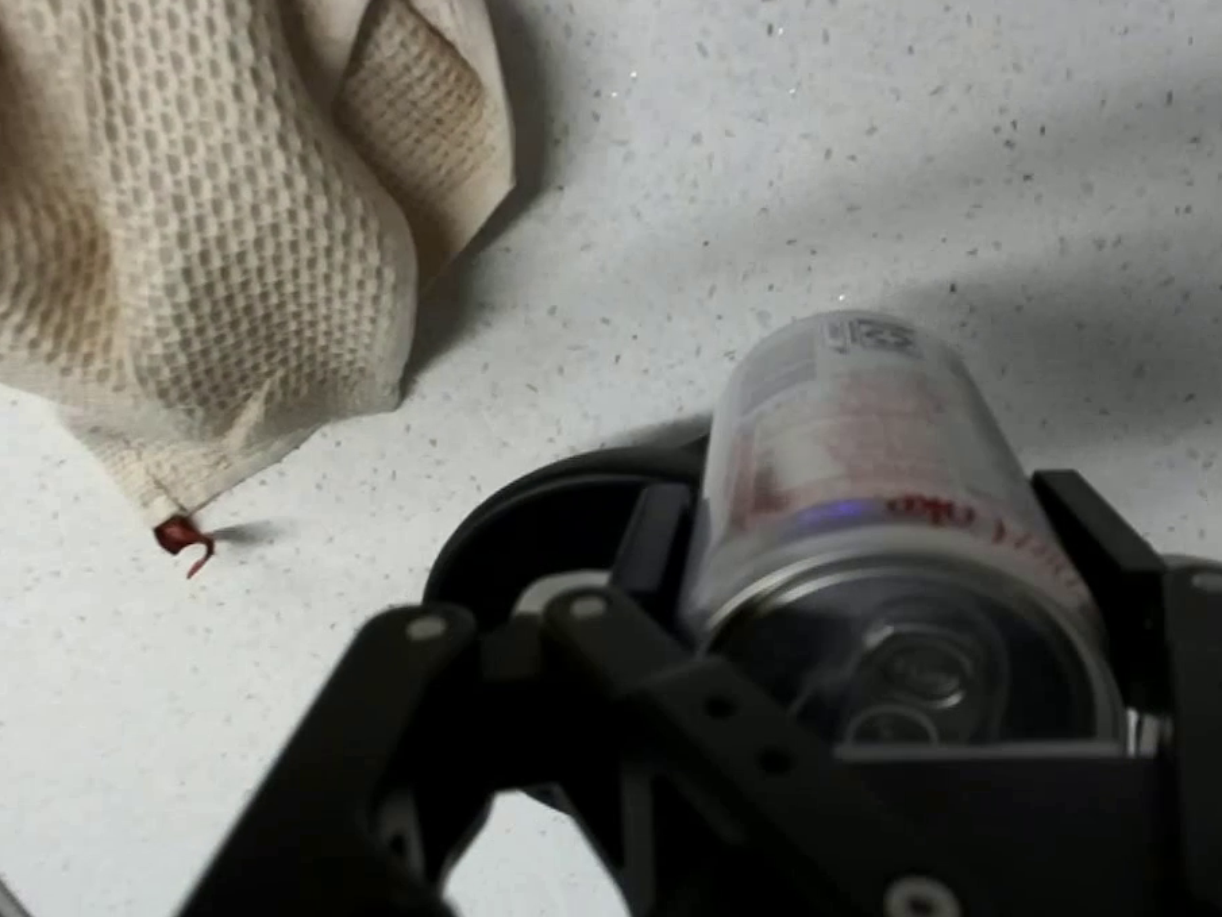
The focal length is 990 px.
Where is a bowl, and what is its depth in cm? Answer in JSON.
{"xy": [527, 528], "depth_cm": 24.2}
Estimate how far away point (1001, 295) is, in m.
0.27
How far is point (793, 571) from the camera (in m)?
0.12
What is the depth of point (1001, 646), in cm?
12.4
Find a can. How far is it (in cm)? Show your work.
Location: (858, 435)
Edges: (694, 526), (1051, 526)
Size in pixels = 1051 - 694 = 357 px
Actual size ~ 4.9 cm
Distance = focal length * actual size / size in pixels = 990 * 4.9 / 357 = 13.6 cm
